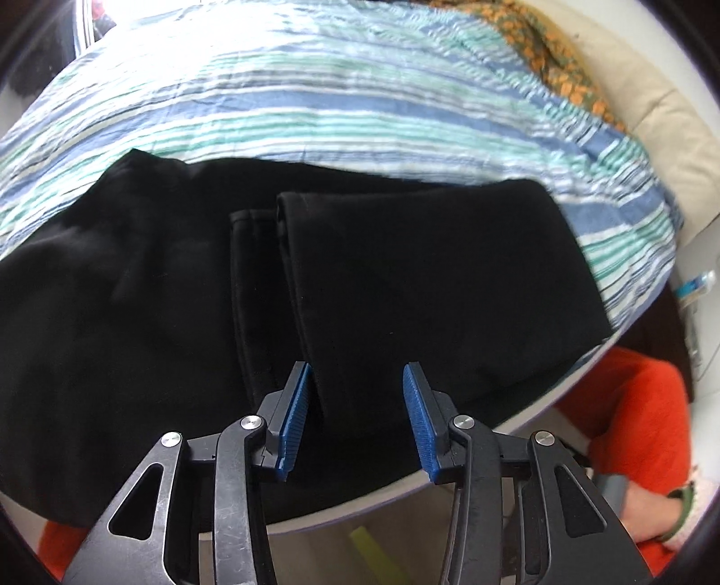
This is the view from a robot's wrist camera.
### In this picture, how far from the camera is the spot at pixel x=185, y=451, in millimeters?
About 60 mm

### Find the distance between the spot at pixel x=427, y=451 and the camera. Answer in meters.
About 0.072 m

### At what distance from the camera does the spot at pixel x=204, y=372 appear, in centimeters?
About 12.4 cm

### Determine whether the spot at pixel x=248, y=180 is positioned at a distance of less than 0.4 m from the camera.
Yes

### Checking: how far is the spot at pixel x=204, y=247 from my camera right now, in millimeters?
About 150 mm

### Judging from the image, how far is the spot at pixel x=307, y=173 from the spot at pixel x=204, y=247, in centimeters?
About 9.0 cm

